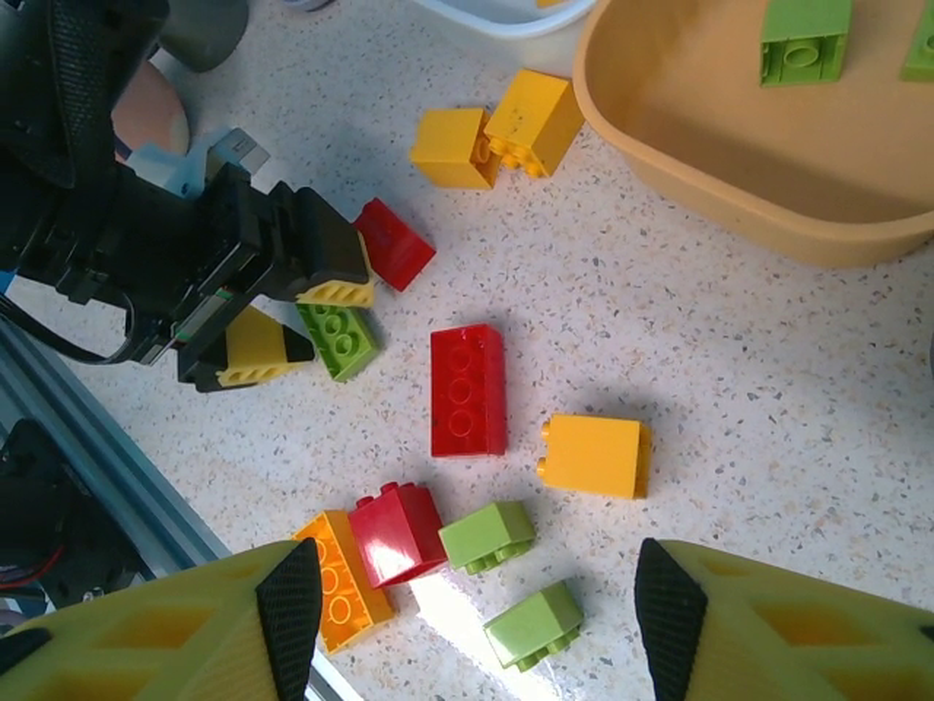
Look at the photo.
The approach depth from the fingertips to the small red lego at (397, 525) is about 13.8 cm.
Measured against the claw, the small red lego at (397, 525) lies left.
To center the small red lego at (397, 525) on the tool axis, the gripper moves 3.6 cm left and 11.9 cm down.
